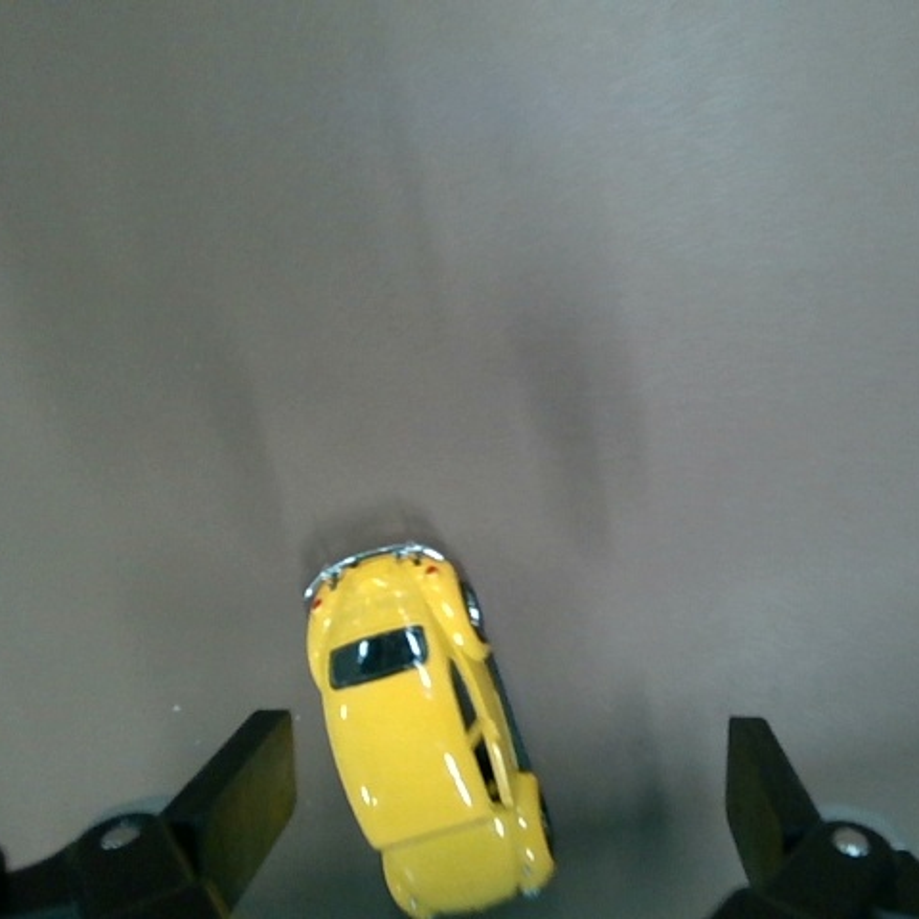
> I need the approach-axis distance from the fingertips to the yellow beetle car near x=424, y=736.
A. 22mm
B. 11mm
A
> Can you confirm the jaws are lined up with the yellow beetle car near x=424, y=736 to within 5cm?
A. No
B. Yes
B
